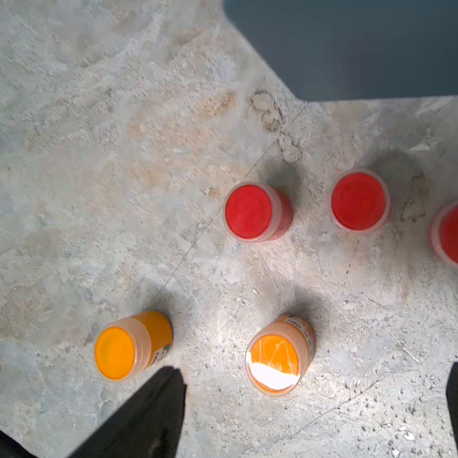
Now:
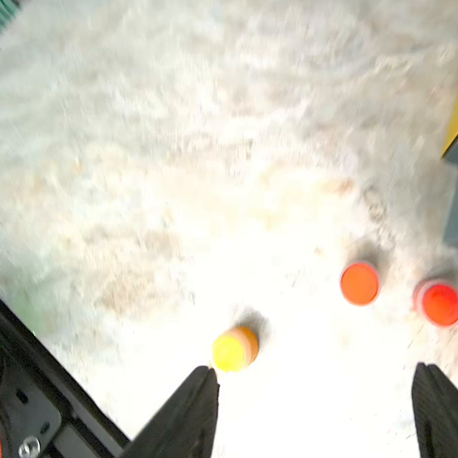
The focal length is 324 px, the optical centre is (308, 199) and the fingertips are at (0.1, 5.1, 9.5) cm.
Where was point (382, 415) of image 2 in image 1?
[333, 368]
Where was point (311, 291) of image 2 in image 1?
[217, 242]
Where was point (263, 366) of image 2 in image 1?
[179, 352]
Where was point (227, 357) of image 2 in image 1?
[113, 360]
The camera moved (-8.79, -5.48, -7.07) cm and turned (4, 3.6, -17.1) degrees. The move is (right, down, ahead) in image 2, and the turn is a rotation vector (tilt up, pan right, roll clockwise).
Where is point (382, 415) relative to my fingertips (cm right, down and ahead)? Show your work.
In image 1: (333, 368)
Lens distortion: small
Without the rotation = (333, 368) rotated by (-4, -3.6, 17.1) degrees = (257, 395)
Shift in x = 257 - 382 = -125 px
Pixels from centre = 257 - 308 = -51 px
Depth = (focal length × move right - pixels from centre × move ahead) / shift = (324 × (-8.79) - (-51) × (-7.07)) / (-125) = (-2847.96 - 360.57) / (-125) = -3208.53 / (-125) = 25.7 cm
Right of the camera ≈ 5.8 cm
Down from the camera ≈ 16.0 cm
From the fingertips = (right, down, depth) - fingertips = (5.8, 16.0, 25.7) - (0.1, 5.1, 9.5) = (5.7, 10.9, 16.2) cm
Would closing now pinch that exact spot? no
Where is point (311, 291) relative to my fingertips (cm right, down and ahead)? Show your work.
In image 1: (217, 242)
Lens distortion: small
Without the rotation = (217, 242) rotated by (-4, -3.6, 17.1) degrees = (182, 233)
Shift in x = 182 - 311 = -129 px
Pixels from centre = 182 - 308 = -126 px
Depth = (focal length × move right - pixels from centre × move ahead) / shift = (324 × (-8.79) - (-126) × (-7.07)) / (-129) = (-2847.96 - 890.82) / (-129) = -3738.78 / (-129) = 29.0 cm
Right of the camera ≈ 0.2 cm
Down from the camera ≈ 7.7 cm
From the fingertips = (right, down, depth) - fingertips = (0.2, 7.7, 29.0) - (0.1, 5.1, 9.5) = (0.1, 2.6, 19.5) cm
Would closing now pinch that exact spot? no
